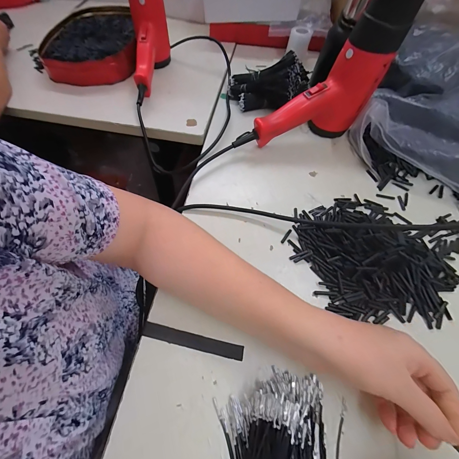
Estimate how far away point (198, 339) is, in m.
0.277
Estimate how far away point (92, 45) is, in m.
0.609
